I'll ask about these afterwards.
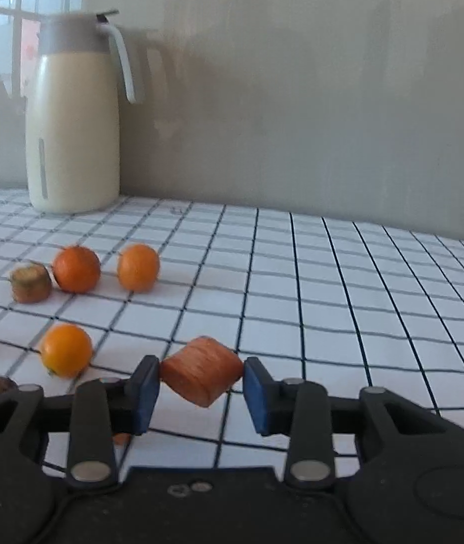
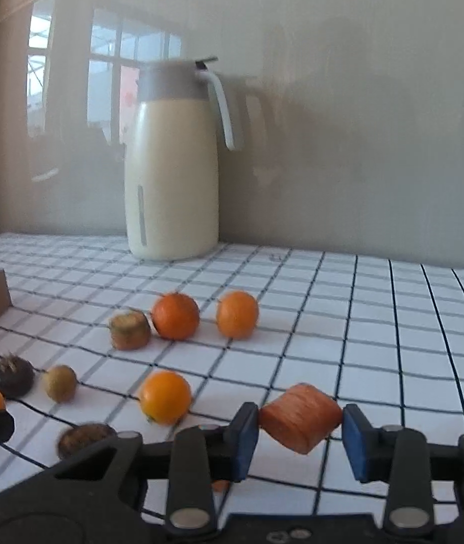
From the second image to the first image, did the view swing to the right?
yes
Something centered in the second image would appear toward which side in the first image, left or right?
left
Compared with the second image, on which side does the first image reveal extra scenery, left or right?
right
